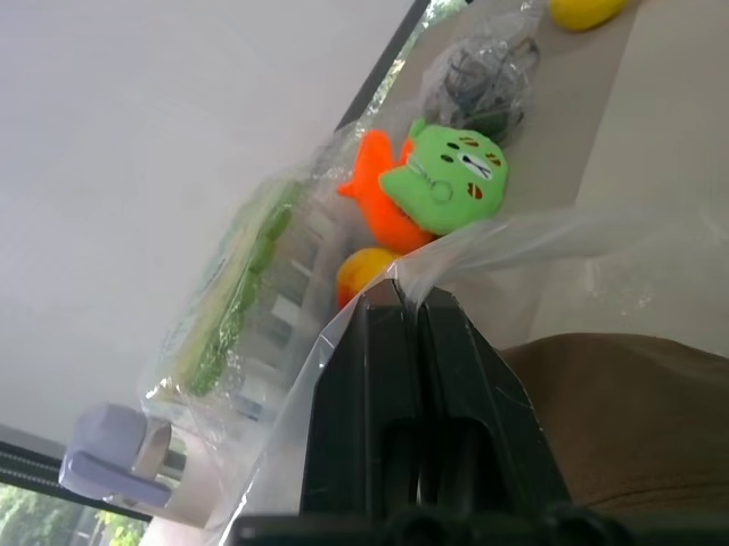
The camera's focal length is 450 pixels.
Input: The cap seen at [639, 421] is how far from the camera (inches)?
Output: Around 5.4 inches.
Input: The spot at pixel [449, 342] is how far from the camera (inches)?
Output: Around 2.8 inches.
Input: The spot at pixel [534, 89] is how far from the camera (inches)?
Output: Around 14.7 inches.
